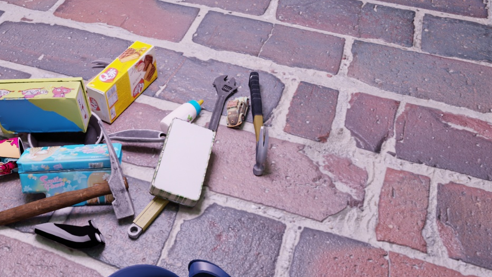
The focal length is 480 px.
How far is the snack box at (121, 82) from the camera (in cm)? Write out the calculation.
Opposite edges: (91, 109), (154, 47)
Actual size ≈ 23.9 cm
Size in the image = √((154 - 91)² + (109 - 47)²) = 88 px
Depth = focal length × actual size / size in the image = 480 × 23.9 / 88 = 130.4 cm
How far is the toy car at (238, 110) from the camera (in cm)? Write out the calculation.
Opposite edges: (238, 97), (238, 126)
Actual size ≈ 7.8 cm
Size in the image = 126 - 97 = 29 px
Depth = focal length × actual size / size in the image = 480 × 7.8 / 29 = 129.1 cm
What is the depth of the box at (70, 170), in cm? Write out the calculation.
Opposite edges: (19, 178), (110, 172)
Actual size ≈ 21.1 cm
Size in the image = √((110 - 19)² + (178 - 172)²) = 91 px
Depth = focal length × actual size / size in the image = 480 × 21.1 / 91 = 111.3 cm
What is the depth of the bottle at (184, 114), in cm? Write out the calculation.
Opposite edges: (160, 125), (201, 106)
Actual size ≈ 11.8 cm
Size in the image = √((201 - 160)² + (125 - 106)²) = 45 px
Depth = focal length × actual size / size in the image = 480 × 11.8 / 45 = 125.9 cm
